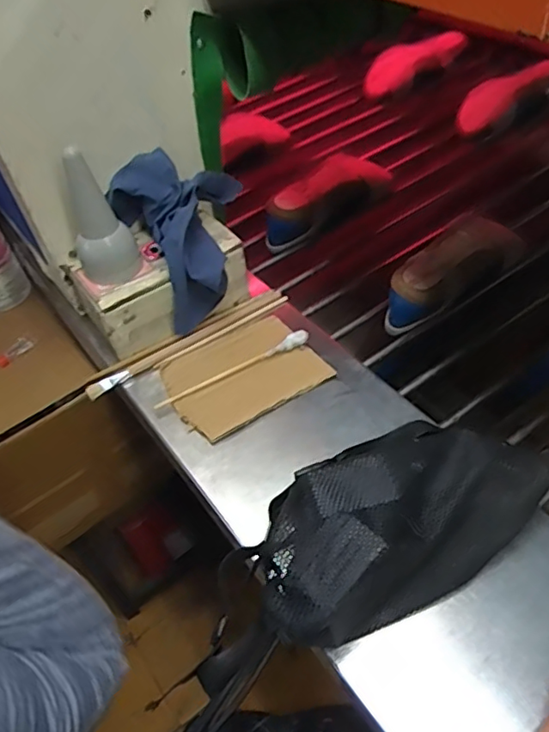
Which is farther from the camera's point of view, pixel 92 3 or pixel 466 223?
pixel 466 223

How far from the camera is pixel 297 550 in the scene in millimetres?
444

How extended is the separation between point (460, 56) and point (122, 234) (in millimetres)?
1062

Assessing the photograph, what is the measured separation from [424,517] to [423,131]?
103.0 centimetres

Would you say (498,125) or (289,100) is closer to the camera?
(498,125)

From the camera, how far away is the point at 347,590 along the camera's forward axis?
41.0 centimetres

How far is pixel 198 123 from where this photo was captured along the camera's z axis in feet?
2.395

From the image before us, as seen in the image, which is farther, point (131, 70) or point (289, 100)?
point (289, 100)

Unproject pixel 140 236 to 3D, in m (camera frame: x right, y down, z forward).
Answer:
(-0.180, -0.173, 0.762)

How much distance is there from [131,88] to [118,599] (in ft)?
3.528

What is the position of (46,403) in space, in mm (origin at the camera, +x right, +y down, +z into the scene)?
(-310, 51, 774)

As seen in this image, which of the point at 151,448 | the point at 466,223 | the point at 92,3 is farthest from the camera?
the point at 151,448

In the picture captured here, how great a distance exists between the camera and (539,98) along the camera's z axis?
3.713 ft

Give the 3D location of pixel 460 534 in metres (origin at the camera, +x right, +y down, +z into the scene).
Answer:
(0.157, 0.142, 0.471)

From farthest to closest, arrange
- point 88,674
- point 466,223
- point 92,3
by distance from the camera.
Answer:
1. point 466,223
2. point 92,3
3. point 88,674

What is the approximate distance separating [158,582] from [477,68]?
144.6 cm

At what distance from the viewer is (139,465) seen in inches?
38.00

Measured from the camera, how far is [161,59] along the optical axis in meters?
0.660

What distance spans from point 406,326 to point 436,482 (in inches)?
12.12

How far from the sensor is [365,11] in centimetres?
68.3

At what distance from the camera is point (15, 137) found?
0.619 meters

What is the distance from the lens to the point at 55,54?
57.4cm

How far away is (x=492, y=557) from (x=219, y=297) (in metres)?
0.429
